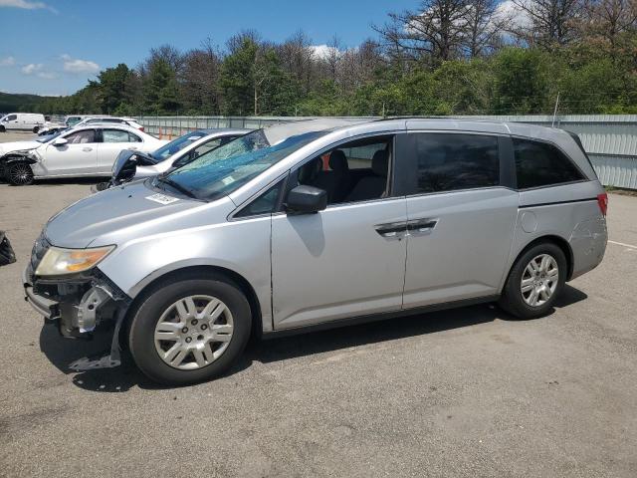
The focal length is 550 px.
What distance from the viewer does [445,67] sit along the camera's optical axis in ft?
102

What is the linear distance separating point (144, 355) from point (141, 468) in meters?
0.80

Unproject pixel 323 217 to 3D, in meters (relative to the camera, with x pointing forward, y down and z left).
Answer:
(3.87, -0.15, -0.04)

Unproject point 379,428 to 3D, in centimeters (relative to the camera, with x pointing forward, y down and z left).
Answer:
(321, 110, -36)

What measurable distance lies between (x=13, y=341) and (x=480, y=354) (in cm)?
363

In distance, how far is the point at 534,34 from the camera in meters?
34.8

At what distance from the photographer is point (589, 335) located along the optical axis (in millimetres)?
4727

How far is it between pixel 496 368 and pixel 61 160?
43.7ft

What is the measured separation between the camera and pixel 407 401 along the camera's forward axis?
3525 mm

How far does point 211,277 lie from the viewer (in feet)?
11.7

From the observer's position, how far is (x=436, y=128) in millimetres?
4441

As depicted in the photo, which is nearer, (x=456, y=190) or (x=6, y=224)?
(x=456, y=190)

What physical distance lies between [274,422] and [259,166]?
1782mm

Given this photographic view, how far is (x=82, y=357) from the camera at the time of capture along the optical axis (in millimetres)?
4023

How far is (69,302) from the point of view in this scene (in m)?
3.42

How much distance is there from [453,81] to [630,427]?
87.6 feet

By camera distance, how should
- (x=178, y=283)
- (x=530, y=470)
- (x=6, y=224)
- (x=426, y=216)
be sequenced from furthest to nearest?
1. (x=6, y=224)
2. (x=426, y=216)
3. (x=178, y=283)
4. (x=530, y=470)

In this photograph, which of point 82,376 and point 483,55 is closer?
point 82,376

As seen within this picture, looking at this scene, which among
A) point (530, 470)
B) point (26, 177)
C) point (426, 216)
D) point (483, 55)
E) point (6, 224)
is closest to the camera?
point (530, 470)

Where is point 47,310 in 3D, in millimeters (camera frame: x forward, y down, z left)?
(3473, 449, 1710)

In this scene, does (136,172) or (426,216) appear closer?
(426,216)

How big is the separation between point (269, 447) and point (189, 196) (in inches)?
72.9

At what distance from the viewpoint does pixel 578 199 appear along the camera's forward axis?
503cm
